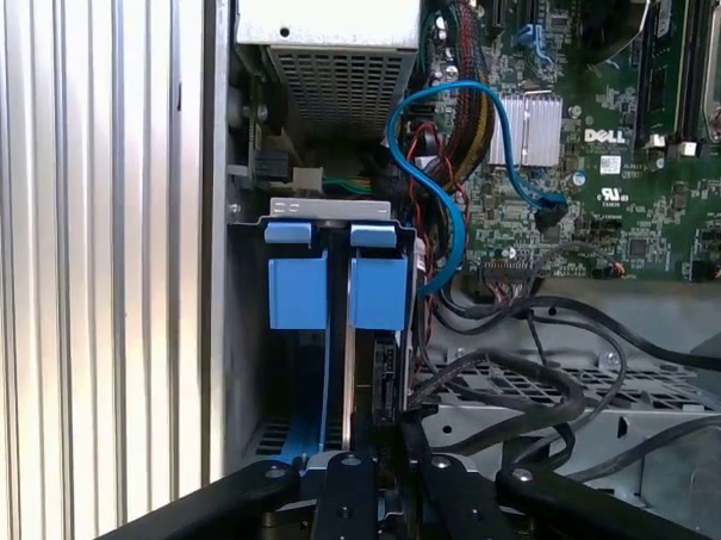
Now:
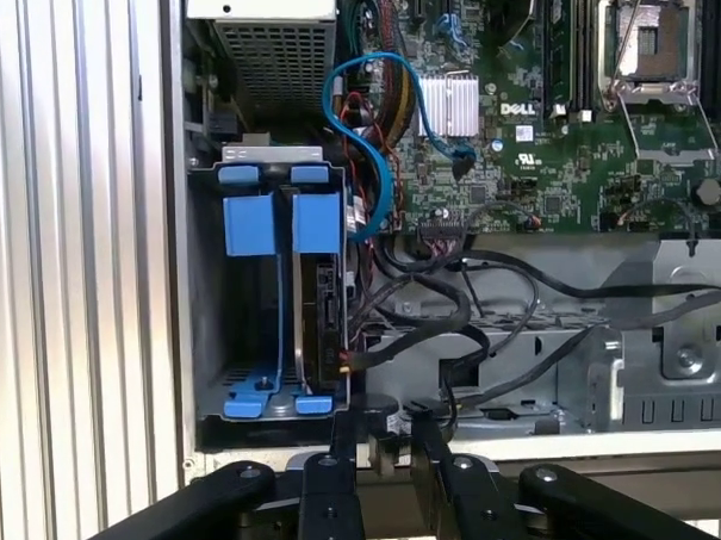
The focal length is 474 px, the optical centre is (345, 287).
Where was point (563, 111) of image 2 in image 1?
[661, 142]
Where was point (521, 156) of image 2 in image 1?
[604, 191]
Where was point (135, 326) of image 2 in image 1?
[163, 356]
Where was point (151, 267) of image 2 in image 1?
[183, 294]
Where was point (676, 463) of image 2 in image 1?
out of view
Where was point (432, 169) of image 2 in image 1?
[500, 202]
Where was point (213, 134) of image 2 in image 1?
[260, 176]
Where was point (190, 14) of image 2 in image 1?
[240, 39]
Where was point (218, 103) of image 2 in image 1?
[267, 136]
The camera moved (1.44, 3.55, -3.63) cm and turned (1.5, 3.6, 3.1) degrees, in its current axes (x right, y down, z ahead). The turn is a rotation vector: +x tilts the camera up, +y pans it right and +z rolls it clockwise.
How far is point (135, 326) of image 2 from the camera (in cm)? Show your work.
Match in image 1: (163, 356)
Lens distortion: small
Corrected for the turn = (163, 356) rotated by (-1.5, -3.6, -3.1) degrees = (132, 382)
Disparity in y = 382 - 326 = 56 px
Pixels from centre = 382 - 287 = 95 px
Depth = (focal length * move down - pixels from centre * move ahead) / disparity = (474 * 3.55 - 95 * (-3.63)) / 56 = (1682.7 - (-344.85)) / 56 = 2027.55 / 56 = 36.2 cm
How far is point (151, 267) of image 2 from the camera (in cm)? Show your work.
Match in image 1: (183, 294)
Lens distortion: small
Corrected for the turn = (183, 294) rotated by (-1.5, -3.6, -3.1) degrees = (150, 317)
Disparity in y = 317 - 267 = 50 px
Pixels from centre = 317 - 287 = 30 px
Depth = (focal length * move down - pixels from centre * move ahead) / disparity = (474 * 3.55 - 30 * (-3.63)) / 50 = (1682.7 - (-108.9)) / 50 = 1791.6 / 50 = 35.8 cm
